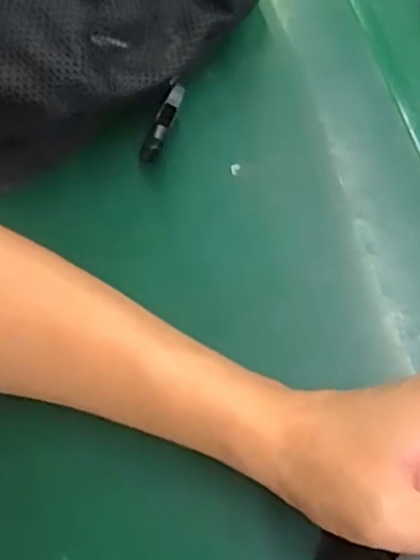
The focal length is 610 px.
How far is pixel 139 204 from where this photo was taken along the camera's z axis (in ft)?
1.193

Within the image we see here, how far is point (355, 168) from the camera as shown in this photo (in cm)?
34.7

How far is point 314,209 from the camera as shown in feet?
1.126

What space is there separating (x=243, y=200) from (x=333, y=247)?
60 millimetres

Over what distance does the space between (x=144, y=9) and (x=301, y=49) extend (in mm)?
101

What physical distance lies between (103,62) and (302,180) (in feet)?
0.416

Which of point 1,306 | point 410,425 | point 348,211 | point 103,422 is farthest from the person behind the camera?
point 348,211

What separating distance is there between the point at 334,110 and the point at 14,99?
0.590 feet

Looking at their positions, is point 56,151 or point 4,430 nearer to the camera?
point 4,430

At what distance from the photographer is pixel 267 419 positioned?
25.8cm

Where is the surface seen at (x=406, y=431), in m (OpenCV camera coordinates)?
(0.074, 0.057, 0.228)

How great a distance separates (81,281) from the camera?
0.296 meters

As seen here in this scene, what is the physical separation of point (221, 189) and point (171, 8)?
0.108 meters

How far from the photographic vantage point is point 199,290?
0.348 meters

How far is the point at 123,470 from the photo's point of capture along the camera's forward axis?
0.306m

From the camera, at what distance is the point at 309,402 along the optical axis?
262 millimetres

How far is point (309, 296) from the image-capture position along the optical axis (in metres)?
0.334

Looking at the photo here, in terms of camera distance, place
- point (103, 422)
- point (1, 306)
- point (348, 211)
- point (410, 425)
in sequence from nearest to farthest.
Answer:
point (410, 425) → point (1, 306) → point (103, 422) → point (348, 211)

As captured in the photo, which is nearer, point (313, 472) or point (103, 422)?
point (313, 472)

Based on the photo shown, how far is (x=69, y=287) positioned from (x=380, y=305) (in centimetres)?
16.0

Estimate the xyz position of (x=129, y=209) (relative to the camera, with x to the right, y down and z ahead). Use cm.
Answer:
(-4.7, -4.2, 36.4)

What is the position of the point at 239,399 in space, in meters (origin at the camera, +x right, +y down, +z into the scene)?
(0.013, 0.051, 0.266)

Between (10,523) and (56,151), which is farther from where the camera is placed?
(56,151)
